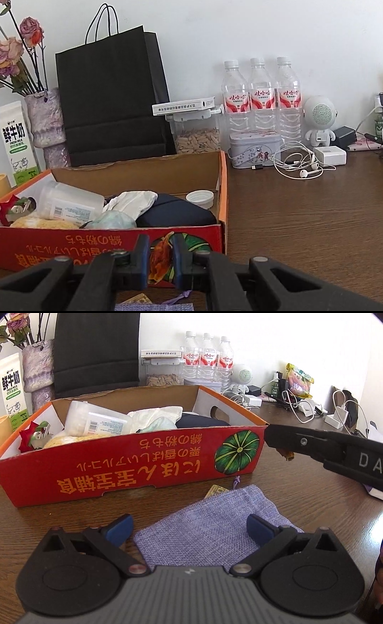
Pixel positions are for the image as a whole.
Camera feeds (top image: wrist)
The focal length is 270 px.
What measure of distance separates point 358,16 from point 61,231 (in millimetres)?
784

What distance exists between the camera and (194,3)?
1.924 ft

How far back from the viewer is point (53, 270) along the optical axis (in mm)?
70

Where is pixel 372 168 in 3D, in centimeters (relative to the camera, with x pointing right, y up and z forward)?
(36.6, -1.7, 44.3)

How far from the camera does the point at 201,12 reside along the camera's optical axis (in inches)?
23.25

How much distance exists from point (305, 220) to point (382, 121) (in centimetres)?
44.8

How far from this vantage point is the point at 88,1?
0.613 m

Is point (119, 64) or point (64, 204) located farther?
point (119, 64)

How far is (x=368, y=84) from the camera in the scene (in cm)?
56.9

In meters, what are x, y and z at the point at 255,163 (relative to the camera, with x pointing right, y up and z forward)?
(0.131, -0.015, 0.533)

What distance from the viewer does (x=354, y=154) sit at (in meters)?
0.528

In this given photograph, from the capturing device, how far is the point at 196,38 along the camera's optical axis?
611 millimetres

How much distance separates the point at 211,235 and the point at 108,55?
493 mm

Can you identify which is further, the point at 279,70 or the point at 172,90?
the point at 172,90

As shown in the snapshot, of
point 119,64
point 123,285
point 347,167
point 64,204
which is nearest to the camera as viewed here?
point 123,285

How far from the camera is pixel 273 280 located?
0.233ft

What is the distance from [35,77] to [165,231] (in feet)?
2.179
